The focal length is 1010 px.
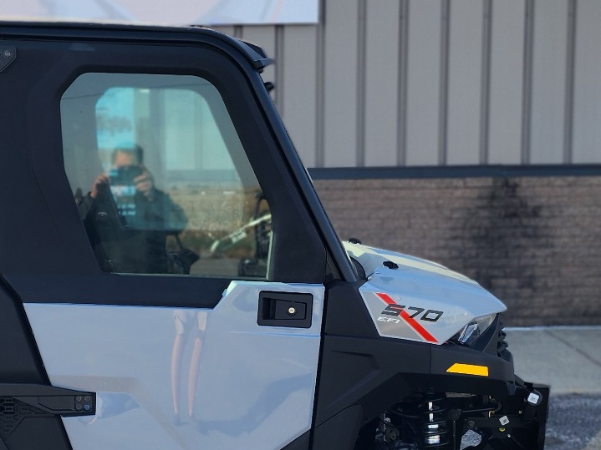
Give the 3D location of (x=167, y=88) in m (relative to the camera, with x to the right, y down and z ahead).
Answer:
(-0.47, -0.48, 3.54)

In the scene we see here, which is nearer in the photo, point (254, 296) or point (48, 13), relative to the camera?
point (254, 296)

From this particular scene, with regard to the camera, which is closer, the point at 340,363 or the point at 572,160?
the point at 340,363

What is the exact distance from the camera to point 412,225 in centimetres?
1019

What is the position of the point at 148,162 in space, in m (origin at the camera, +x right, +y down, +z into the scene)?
(-0.54, -0.22, 3.56)

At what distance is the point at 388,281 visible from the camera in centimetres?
378

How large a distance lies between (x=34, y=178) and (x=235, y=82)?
0.77 metres

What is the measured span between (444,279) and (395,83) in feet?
20.4

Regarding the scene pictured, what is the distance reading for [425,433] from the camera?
13.2 feet

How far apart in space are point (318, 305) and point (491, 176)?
23.0 feet

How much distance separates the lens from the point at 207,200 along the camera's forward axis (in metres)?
3.58

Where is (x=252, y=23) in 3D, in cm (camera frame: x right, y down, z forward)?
(-48, -194, 991)

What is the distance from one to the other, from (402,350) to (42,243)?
1334 millimetres

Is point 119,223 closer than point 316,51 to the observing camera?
Yes

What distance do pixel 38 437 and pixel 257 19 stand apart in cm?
702

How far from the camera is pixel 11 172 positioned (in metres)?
3.41

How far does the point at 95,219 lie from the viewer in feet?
11.4

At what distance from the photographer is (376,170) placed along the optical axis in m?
10.1

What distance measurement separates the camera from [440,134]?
10218 millimetres

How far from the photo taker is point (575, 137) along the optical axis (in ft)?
34.1

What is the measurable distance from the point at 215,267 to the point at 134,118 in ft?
1.93
